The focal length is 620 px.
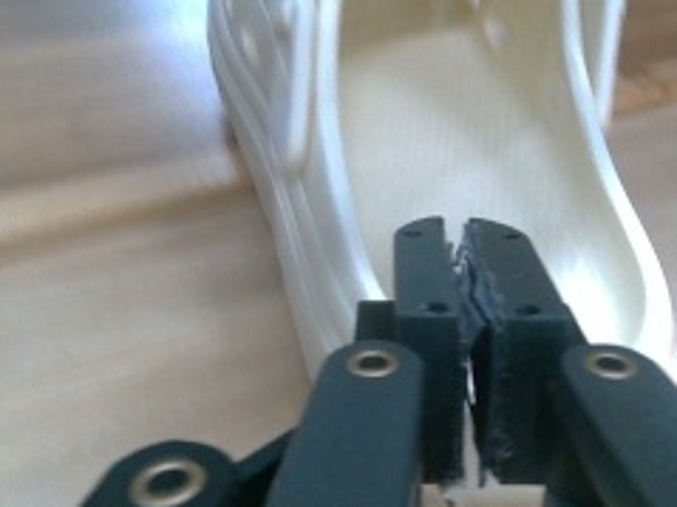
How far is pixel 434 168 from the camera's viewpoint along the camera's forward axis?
19.7cm

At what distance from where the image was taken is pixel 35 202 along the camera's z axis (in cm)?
21.2

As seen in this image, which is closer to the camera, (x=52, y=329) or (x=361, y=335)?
(x=361, y=335)

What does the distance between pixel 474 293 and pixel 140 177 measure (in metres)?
0.154

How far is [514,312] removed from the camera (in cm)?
8.2

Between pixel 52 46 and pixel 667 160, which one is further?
pixel 52 46

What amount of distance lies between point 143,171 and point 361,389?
17.2 centimetres

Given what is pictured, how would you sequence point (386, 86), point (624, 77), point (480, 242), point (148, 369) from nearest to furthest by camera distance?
1. point (480, 242)
2. point (148, 369)
3. point (386, 86)
4. point (624, 77)

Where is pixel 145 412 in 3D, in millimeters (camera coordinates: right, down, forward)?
(-51, 43, 171)

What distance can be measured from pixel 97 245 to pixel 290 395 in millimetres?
85

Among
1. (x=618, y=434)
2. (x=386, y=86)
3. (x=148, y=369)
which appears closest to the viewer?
(x=618, y=434)

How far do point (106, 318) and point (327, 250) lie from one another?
8.8 cm

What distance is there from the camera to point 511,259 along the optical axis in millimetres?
98

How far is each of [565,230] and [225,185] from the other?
0.116m

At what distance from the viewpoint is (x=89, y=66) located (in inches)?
10.78

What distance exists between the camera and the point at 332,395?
7.2cm

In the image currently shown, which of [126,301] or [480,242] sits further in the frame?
[126,301]

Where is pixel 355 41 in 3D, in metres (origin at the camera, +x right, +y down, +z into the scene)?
(0.007, -0.077, 0.227)

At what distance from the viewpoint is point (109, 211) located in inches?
8.29

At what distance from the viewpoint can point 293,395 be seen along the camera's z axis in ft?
0.570

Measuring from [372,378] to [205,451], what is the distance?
21 millimetres

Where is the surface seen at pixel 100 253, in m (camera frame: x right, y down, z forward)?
(-0.075, 0.000, 0.209)

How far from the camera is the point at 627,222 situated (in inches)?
6.10
